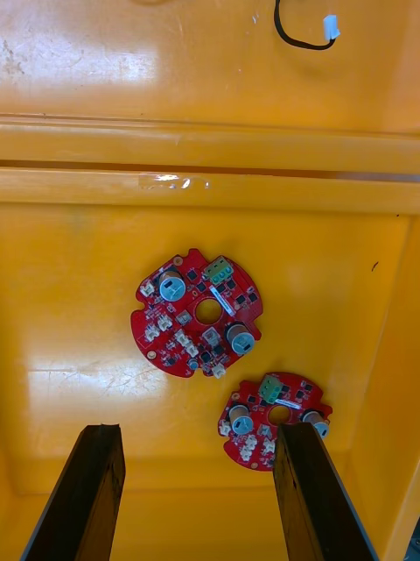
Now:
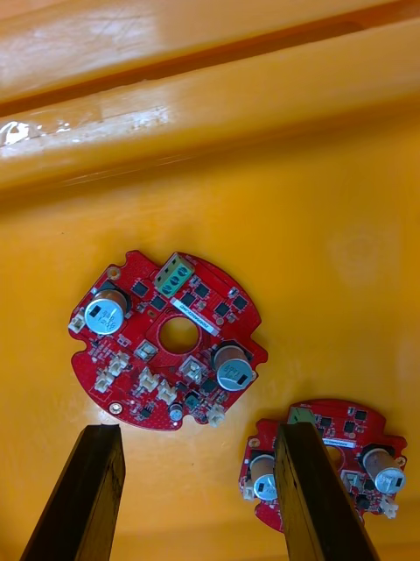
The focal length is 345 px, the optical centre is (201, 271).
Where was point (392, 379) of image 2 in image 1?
[333, 366]
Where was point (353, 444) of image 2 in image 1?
[299, 407]
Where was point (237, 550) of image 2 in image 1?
[197, 479]
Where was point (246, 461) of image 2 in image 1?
[227, 408]
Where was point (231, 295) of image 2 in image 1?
[248, 291]
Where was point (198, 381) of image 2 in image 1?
[212, 345]
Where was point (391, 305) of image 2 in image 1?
[343, 317]
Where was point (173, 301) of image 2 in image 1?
[211, 287]
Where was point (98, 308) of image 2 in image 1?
[171, 282]
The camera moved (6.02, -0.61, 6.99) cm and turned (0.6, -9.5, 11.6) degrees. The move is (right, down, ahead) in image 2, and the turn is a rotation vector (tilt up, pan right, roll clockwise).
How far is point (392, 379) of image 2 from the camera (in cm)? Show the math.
Match in image 1: (333, 366)
Lens distortion: small
With the camera's turn undone = (333, 366) rotated by (-0.6, 9.5, -11.6) degrees = (423, 341)
Shift in y = 341 - 379 = -38 px
Pixels from centre = 341 - 271 = 70 px
Depth = (focal length * move down - pixels from centre * move ahead) / shift = (345 * (-0.61) - 70 * 6.99) / (-38) = (-210.45 - 489.3) / (-38) = -699.75 / (-38) = 18.4 cm
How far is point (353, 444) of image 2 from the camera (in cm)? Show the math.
Match in image 1: (299, 407)
Lens distortion: small
With the camera's turn undone = (299, 407) rotated by (-0.6, 9.5, -11.6) degrees = (393, 391)
Shift in y = 391 - 444 = -53 px
Pixels from centre = 391 - 271 = 120 px
Depth = (focal length * move down - pixels from centre * move ahead) / shift = (345 * (-0.61) - 120 * 6.99) / (-53) = (-210.45 - 838.8) / (-53) = -1049.25 / (-53) = 19.8 cm
